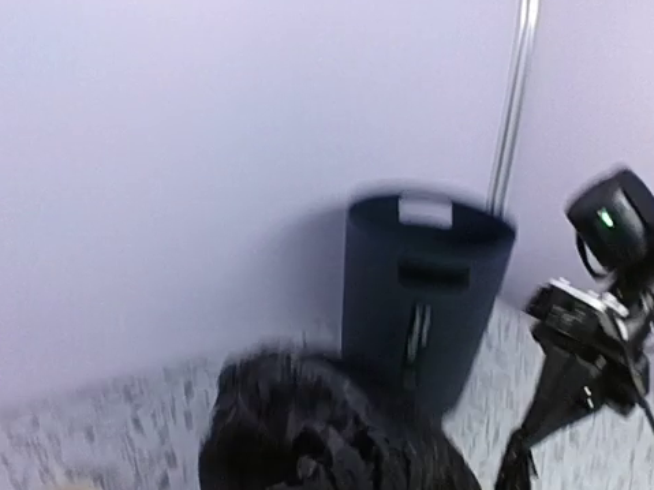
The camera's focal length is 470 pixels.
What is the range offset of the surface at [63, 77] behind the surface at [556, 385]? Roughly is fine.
158 millimeters
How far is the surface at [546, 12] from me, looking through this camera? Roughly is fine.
762 millimeters
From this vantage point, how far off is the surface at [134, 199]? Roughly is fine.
561 millimeters
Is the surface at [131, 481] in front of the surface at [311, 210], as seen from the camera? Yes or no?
yes
